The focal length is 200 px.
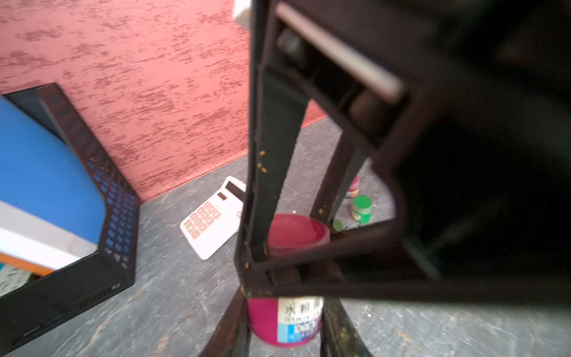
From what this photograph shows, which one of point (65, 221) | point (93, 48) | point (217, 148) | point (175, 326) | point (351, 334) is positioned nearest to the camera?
point (351, 334)

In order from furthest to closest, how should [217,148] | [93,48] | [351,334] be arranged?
1. [217,148]
2. [93,48]
3. [351,334]

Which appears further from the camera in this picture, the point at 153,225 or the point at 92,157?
the point at 153,225

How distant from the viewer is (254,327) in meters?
0.074

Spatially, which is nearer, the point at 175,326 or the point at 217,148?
the point at 175,326

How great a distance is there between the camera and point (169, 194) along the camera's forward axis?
0.524m

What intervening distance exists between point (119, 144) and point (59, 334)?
0.340 meters

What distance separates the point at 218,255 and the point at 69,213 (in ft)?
0.804

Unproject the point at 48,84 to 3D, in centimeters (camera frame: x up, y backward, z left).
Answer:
(15.3, -35.3, 41.4)

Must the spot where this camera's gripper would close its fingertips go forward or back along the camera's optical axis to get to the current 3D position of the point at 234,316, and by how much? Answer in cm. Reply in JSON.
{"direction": "back", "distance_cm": 2.3}

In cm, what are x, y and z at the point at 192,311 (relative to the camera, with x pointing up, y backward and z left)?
(-18.4, -29.3, 13.3)

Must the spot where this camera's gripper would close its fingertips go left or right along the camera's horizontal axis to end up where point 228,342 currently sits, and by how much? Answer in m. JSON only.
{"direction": "left", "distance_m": 0.017}

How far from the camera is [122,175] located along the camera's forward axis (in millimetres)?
483

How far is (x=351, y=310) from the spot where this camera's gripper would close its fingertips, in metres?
0.221

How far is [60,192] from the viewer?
333 mm

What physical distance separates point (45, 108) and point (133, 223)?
0.771ft

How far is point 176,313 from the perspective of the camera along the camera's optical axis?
29.5cm

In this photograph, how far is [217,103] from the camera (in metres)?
0.541

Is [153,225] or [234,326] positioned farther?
[153,225]

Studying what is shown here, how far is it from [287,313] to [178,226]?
0.431 m

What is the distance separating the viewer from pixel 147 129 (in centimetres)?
48.5

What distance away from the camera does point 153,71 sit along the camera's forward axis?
0.445 meters

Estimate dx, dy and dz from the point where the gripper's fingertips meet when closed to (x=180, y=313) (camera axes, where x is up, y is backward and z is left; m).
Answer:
(-0.137, -0.199, 0.152)

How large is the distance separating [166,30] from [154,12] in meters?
0.031

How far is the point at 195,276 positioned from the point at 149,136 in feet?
1.138

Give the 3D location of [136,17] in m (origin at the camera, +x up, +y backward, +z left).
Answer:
(0.295, -0.396, 0.292)

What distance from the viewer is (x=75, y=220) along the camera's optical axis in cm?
32.4
